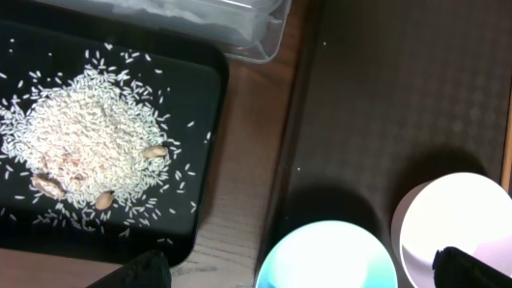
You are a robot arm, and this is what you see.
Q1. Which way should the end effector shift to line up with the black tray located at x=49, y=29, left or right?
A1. left

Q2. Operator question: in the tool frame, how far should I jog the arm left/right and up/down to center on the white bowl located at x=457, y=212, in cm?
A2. right by 15.9; down by 11.8

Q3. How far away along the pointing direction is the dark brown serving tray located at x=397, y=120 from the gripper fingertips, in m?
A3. 0.231

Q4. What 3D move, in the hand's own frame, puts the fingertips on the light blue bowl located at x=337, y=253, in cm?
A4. right by 3.6; down by 14.1; forward by 15.3

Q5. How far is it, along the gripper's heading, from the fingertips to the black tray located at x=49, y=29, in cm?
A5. 21.9

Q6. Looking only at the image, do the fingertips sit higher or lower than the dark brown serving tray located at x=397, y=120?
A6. lower

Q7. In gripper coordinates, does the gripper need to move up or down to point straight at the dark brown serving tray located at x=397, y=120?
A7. down

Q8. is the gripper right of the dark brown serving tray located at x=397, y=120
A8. no

